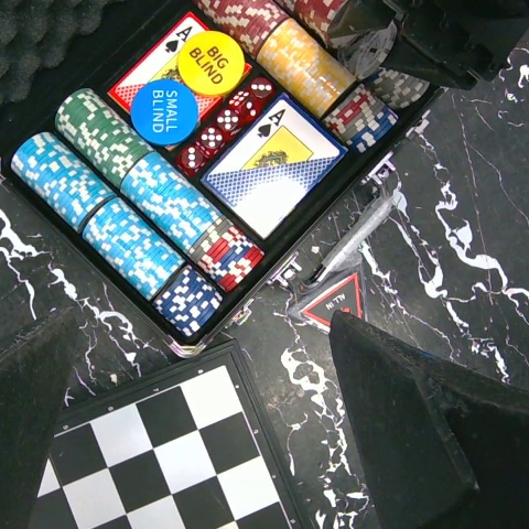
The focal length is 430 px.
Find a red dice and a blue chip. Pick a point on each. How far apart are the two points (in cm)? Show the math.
Red dice: pixel (191, 160), depth ≈ 32.2 cm
Blue chip: pixel (164, 107), depth ≈ 31.8 cm
Offset across the image ≈ 4.3 cm
Depth offset = 32.2 - 31.8 = 0.4 cm
Distance = √(offset across the image² + depth offset²) = √(4.3² + 0.4²) = 4.3 cm
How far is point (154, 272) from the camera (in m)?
0.296
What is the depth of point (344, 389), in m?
0.134
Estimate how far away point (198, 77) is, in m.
0.321
